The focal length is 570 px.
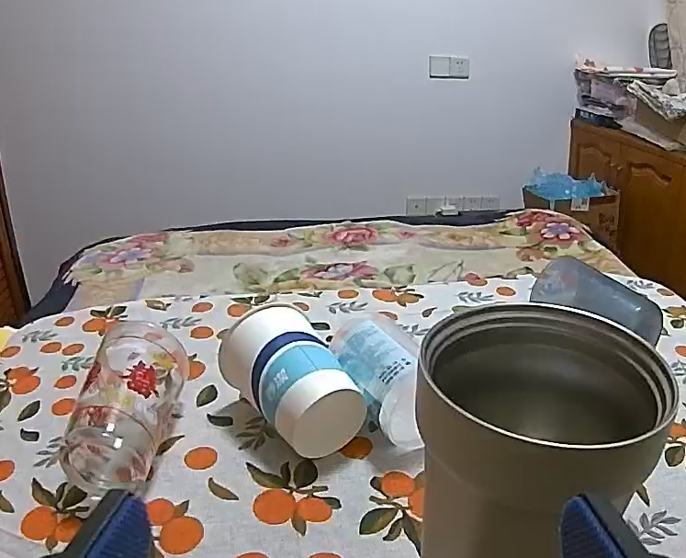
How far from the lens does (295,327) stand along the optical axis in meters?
0.352

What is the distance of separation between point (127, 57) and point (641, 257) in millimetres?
2087

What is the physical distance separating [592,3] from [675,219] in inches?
43.71

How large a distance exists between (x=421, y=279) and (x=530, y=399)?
103.8cm

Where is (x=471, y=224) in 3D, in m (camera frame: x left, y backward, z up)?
(-0.363, -1.574, 0.158)

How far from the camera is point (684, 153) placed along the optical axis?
161.9cm

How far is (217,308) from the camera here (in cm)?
51.2

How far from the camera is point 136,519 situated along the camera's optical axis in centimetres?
10.1

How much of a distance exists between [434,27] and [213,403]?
82.54 inches

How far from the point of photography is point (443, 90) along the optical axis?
221.0cm

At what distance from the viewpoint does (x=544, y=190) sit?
2.073 m

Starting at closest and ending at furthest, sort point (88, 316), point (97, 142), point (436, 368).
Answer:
point (436, 368), point (88, 316), point (97, 142)

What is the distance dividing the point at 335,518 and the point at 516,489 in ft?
0.522

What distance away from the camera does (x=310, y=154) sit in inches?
88.32

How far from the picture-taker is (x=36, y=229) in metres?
2.172

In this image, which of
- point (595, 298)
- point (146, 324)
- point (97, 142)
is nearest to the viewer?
point (146, 324)

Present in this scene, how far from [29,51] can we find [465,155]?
1.862 meters

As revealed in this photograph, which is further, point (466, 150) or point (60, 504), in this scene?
point (466, 150)

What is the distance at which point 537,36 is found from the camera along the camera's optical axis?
7.070 feet

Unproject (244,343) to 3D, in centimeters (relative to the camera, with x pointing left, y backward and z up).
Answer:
(6.1, -34.4, -3.9)

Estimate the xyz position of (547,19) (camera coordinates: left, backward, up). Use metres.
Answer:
(-0.858, -2.129, 1.131)

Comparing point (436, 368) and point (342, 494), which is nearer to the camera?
point (436, 368)

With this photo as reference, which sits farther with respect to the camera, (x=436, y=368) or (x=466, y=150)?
(x=466, y=150)
